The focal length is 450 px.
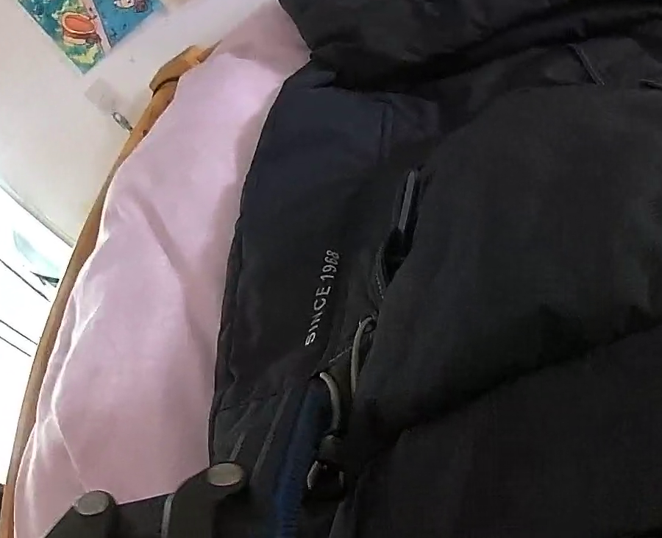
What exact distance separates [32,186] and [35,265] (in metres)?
0.349

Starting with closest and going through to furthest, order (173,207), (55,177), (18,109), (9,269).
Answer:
(173,207) < (18,109) < (55,177) < (9,269)

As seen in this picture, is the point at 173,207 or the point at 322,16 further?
the point at 322,16

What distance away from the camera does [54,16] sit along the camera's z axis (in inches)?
25.96

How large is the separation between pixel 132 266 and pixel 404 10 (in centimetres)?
27.3

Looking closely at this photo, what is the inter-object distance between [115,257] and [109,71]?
2.258ft

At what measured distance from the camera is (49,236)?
113.6 centimetres

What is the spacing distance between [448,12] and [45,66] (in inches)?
33.79

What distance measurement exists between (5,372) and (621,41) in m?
1.809

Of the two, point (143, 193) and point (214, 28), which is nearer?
point (143, 193)

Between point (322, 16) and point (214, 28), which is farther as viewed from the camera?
point (214, 28)

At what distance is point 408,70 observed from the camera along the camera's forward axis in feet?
0.958

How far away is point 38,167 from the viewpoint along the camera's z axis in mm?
949

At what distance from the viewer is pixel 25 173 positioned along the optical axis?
0.963 metres

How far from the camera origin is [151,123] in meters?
0.625

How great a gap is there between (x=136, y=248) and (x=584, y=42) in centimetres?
32.7

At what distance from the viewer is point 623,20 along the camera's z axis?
0.227m

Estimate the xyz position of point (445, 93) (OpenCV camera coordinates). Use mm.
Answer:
(76, -120, 284)

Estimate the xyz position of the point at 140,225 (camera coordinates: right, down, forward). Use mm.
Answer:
(-129, -29, 285)

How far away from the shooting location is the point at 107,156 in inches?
36.46

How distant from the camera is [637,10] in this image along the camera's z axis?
223 mm

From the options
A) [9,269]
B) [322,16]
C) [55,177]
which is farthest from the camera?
[9,269]

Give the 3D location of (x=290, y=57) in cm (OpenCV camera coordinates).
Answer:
(-4.2, -20.1, 39.8)
